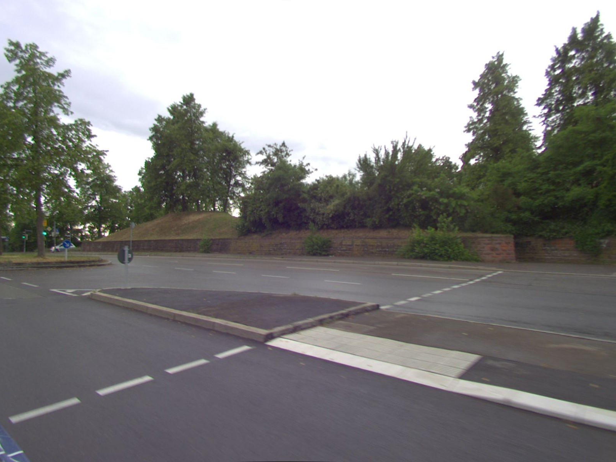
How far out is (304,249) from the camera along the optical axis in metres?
26.1

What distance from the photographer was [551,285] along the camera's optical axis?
10.7 m

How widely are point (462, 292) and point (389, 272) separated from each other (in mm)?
5499

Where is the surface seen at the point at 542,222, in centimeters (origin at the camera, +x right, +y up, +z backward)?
(1293, 47, -2195)

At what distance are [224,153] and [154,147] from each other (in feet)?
30.6

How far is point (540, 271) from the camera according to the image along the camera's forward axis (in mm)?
14175

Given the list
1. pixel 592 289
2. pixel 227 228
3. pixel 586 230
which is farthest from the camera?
pixel 227 228

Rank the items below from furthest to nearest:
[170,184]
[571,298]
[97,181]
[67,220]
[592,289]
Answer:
1. [67,220]
2. [97,181]
3. [170,184]
4. [592,289]
5. [571,298]

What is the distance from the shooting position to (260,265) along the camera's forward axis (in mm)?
18650

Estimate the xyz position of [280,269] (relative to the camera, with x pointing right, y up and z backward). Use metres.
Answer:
(-1.18, -1.60, -16.24)

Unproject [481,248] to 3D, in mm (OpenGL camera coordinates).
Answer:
(8478, -828, -19298)

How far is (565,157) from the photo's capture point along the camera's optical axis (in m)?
21.0

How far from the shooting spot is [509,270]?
14.5 metres

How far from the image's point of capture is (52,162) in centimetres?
2006

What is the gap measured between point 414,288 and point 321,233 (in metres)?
16.0

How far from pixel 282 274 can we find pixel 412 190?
1113cm

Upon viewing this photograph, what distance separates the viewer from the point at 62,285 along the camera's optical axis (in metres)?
10.8

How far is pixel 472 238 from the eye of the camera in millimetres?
19672

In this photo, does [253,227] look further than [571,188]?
Yes

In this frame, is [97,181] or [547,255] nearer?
[547,255]

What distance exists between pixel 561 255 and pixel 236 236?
2131 centimetres

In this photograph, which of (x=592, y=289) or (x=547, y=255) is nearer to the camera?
(x=592, y=289)

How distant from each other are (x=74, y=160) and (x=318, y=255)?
1452 centimetres
